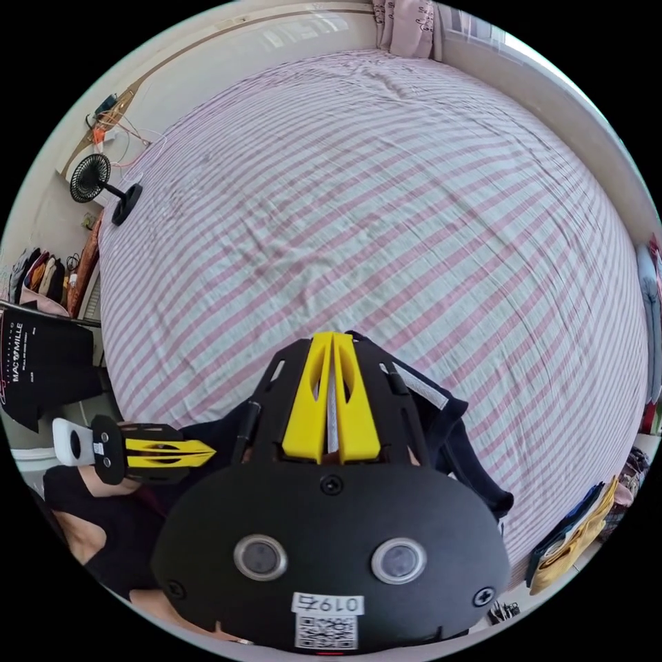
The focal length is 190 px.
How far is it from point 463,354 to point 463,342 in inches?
0.69

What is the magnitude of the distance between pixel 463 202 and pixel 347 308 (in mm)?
299

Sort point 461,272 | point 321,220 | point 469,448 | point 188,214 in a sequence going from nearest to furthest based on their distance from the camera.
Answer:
point 469,448 < point 461,272 < point 321,220 < point 188,214

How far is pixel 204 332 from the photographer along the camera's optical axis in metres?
0.310

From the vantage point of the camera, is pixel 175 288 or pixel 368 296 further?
pixel 175 288

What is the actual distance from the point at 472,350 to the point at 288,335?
10.75 inches

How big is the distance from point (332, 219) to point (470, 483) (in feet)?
1.597

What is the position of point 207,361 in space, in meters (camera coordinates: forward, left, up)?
(0.304, 0.228, -0.047)

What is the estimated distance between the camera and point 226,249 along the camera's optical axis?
32.1 centimetres

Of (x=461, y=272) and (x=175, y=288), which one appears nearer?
(x=461, y=272)

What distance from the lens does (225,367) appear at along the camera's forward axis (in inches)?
11.69

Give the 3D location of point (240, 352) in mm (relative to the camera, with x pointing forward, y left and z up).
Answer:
(296, 153, -28)

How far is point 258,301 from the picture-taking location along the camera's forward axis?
11.90 inches

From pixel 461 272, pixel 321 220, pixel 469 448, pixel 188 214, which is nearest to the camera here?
pixel 469 448

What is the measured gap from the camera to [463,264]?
0.253 m

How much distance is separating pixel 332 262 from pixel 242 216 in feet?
0.747

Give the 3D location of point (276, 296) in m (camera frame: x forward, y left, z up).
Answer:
(0.298, 0.090, 0.062)

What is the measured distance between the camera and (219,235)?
12.85 inches

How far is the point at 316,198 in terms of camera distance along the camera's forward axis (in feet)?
0.990

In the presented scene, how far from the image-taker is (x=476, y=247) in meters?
0.250

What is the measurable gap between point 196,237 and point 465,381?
0.576 metres

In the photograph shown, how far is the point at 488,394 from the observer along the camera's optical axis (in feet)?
0.725

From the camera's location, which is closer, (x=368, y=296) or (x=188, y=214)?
(x=368, y=296)
